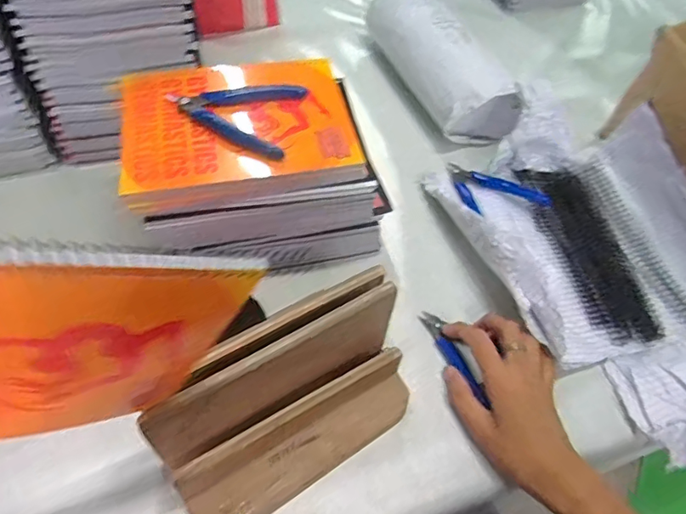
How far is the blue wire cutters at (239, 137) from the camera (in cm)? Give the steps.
Endpoints: (179, 109), (283, 150)
True size ≈ 10.1 cm
Apparent size = √((283 - 179)² + (150 - 109)²) = 112 px
Focal length ≈ 510 px
Depth = focal length × true size / apparent size = 510 × 10.1 / 112 = 46.0 cm
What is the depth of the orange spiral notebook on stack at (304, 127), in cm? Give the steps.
Endpoints: (120, 152), (355, 124)
True size ≈ 21.9 cm
Apparent size = √((355 - 120)² + (152 - 124)²) = 237 px
Depth = focal length × true size / apparent size = 510 × 21.9 / 237 = 47.1 cm
